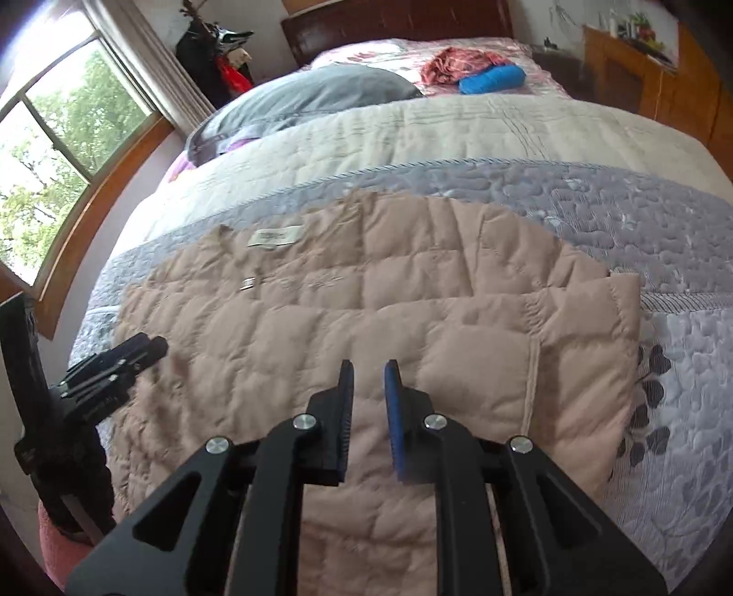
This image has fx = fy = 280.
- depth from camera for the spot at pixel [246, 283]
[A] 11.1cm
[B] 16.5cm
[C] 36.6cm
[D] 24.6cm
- D
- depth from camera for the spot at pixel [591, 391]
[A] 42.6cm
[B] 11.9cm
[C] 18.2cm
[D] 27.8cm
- B
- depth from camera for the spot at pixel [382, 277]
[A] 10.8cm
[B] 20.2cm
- B
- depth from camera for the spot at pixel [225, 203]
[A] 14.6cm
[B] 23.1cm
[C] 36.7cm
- C
